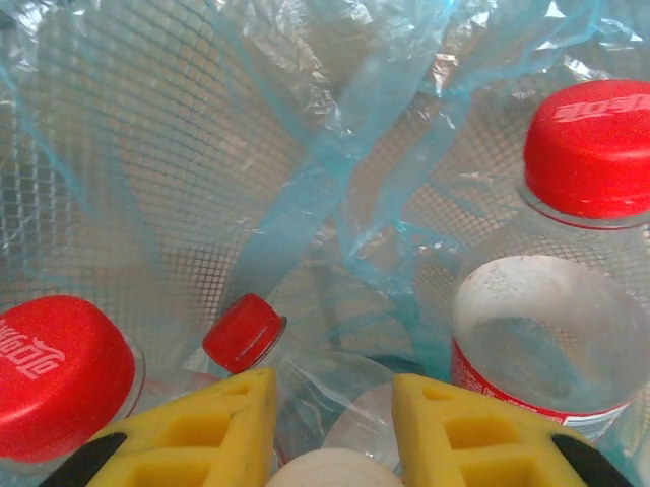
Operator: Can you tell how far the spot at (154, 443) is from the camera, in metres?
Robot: 0.064 m
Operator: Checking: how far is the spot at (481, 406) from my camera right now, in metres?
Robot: 0.073 m
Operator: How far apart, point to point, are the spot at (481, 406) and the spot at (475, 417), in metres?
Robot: 0.003 m
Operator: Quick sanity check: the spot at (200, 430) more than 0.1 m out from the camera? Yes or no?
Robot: no
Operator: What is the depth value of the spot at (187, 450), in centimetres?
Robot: 5.9 cm
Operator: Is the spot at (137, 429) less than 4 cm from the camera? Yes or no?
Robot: no
